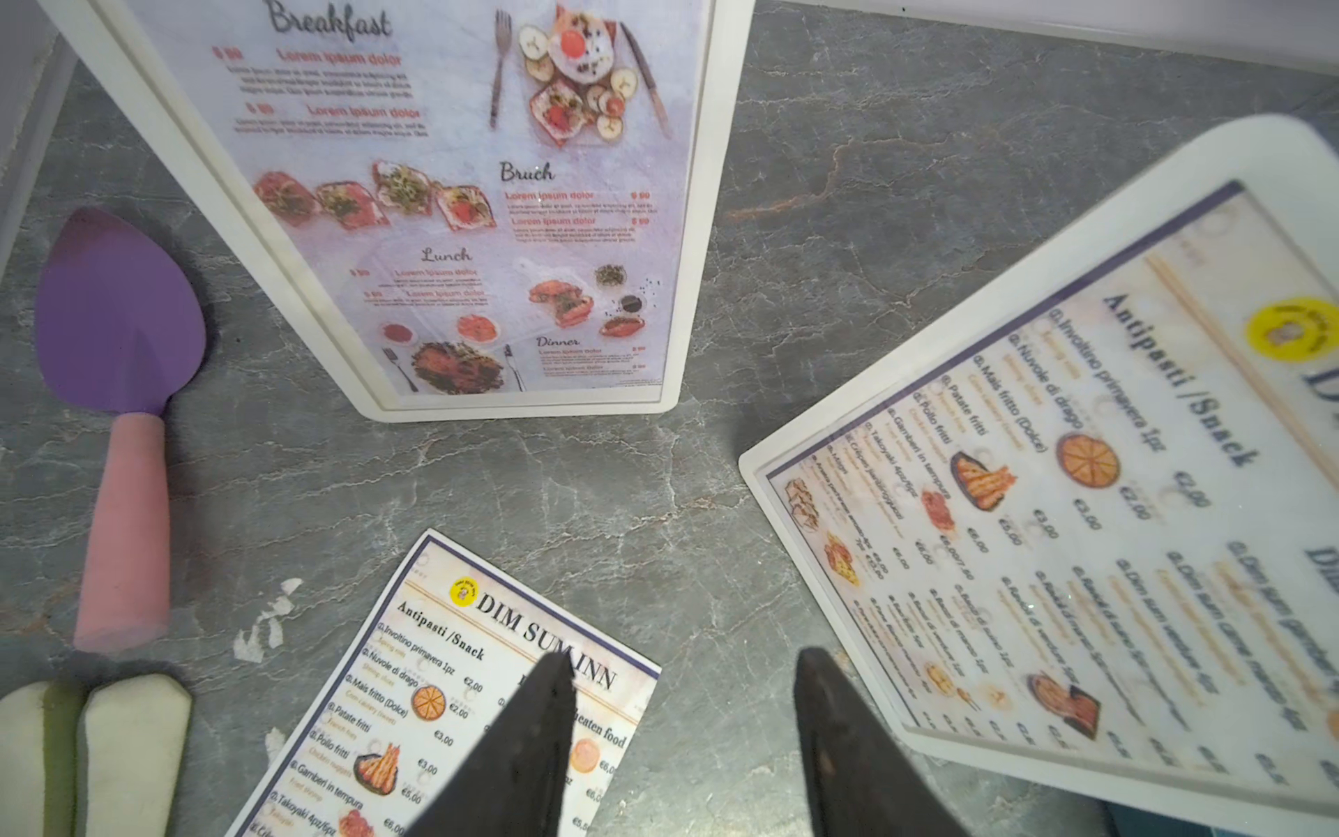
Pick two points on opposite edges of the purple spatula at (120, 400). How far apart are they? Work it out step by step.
True span ≈ 20.6 cm
Endpoints: (120, 220), (120, 649)
Span in pixels = 649 − 220 = 429 px
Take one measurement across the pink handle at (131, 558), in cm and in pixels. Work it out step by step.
True span ≈ 10.2 cm
Endpoints: (118, 650), (152, 415)
Span in pixels = √((152 − 118)² + (650 − 415)²) = 237 px
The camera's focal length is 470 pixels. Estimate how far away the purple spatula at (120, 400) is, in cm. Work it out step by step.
Depth = focal length × true span / span in pixels = 470 × 20.6 / 429 = 22.6 cm
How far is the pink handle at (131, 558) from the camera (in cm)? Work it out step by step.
Depth = focal length × true span / span in pixels = 470 × 10.2 / 237 = 20.2 cm
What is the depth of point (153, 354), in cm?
24.5
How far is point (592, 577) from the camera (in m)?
0.252
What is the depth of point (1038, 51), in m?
0.415
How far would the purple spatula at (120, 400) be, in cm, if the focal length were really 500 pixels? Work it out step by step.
Depth = focal length × true span / span in pixels = 500 × 20.6 / 429 = 24.0 cm
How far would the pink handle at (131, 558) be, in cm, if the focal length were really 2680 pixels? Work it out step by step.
Depth = focal length × true span / span in pixels = 2680 × 10.2 / 237 = 115.3 cm
